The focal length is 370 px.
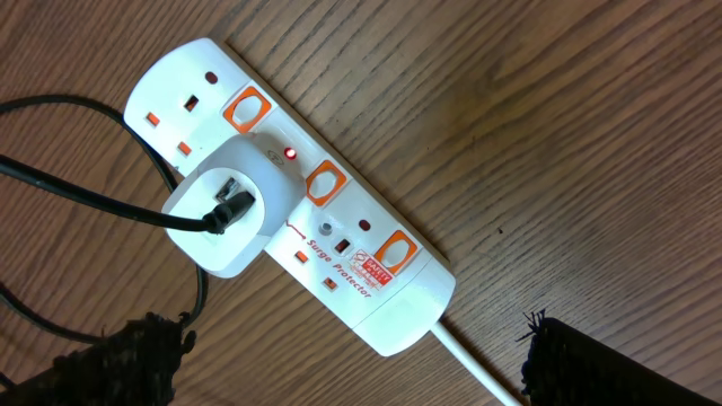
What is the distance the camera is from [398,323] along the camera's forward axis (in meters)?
0.206

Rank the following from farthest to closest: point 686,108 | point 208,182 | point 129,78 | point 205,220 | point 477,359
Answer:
point 477,359, point 129,78, point 686,108, point 208,182, point 205,220

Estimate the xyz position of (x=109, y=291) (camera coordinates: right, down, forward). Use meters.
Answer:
(-0.176, 0.064, 0.258)

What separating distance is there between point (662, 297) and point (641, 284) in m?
0.015

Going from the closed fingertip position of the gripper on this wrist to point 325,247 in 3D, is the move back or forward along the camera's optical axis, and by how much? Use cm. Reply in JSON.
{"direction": "forward", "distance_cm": 10.4}

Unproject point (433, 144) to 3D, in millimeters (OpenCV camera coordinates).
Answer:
(42, -31, 202)

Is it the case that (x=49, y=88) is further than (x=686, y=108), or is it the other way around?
(x=49, y=88)

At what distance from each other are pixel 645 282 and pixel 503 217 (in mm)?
92

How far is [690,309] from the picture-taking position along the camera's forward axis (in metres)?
0.212

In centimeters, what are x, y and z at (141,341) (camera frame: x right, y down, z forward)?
(-4.6, 3.0, 7.8)

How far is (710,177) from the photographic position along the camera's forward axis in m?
0.190

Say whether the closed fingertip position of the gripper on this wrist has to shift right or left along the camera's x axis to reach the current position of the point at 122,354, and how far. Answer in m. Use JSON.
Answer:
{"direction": "left", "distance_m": 0.046}

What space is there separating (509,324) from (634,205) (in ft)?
0.322

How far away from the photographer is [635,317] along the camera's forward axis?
0.217 m

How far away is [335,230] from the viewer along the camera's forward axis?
196 mm

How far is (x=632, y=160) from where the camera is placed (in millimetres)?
192

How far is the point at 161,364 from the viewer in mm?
86

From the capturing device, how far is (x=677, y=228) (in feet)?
0.654

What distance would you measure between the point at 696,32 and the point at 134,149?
0.306 m

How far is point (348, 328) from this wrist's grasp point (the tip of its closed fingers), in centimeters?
15.7

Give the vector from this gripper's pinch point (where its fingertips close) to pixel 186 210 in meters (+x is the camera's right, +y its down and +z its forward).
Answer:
(-0.078, -0.031, 0.071)

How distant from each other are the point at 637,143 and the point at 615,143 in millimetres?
11

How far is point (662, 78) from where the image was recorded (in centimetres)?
18.0

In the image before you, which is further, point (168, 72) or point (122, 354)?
point (168, 72)

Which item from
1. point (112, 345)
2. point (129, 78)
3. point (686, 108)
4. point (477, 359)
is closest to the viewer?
point (112, 345)

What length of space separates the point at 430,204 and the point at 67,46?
0.229 meters
